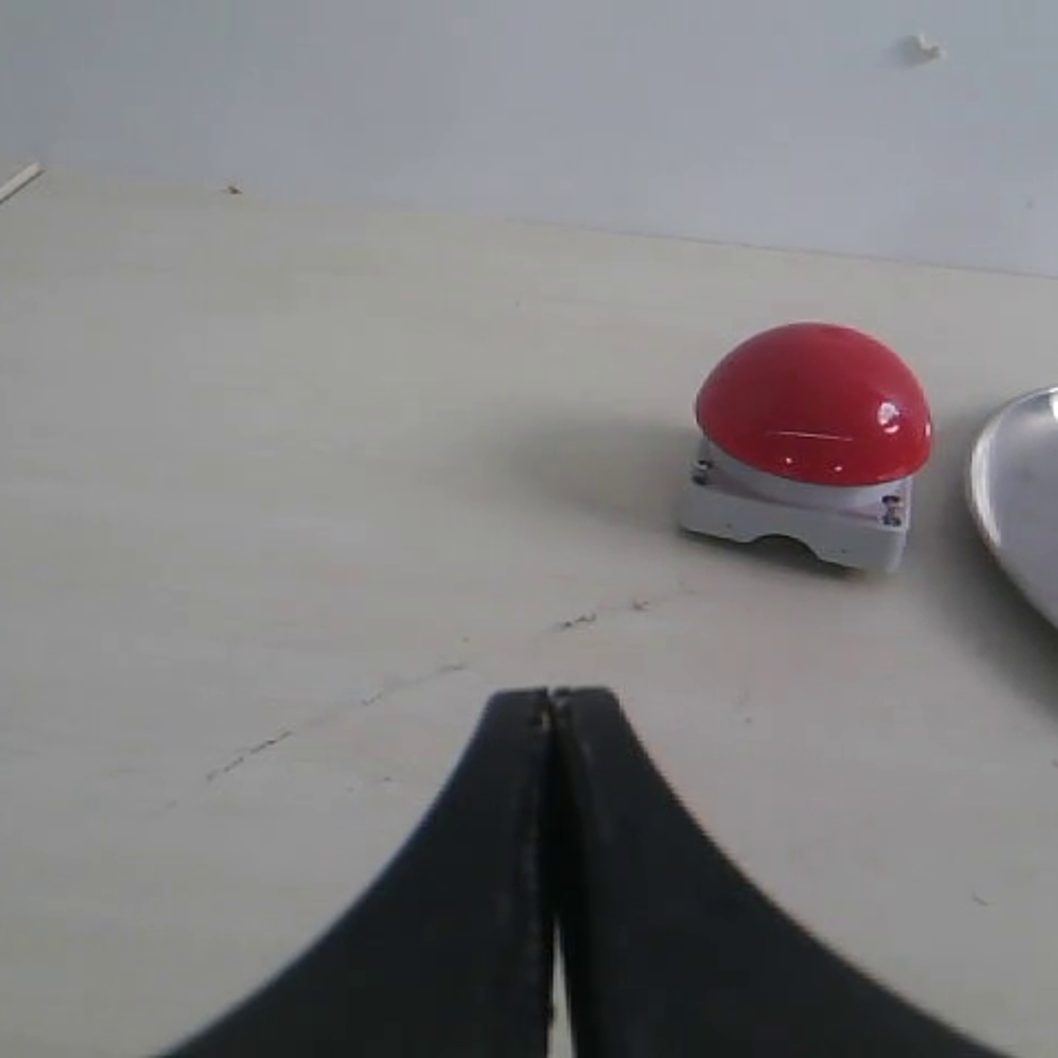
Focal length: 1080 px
<question>Suppose the red button seen at 814,402 gets bumped leftward in the photo. Does that move it toward the centre?</question>
<answer>yes</answer>
<question>To centre the red button seen at 814,402, which direction would be counterproductive to pan, left or right?</question>
<answer>left</answer>
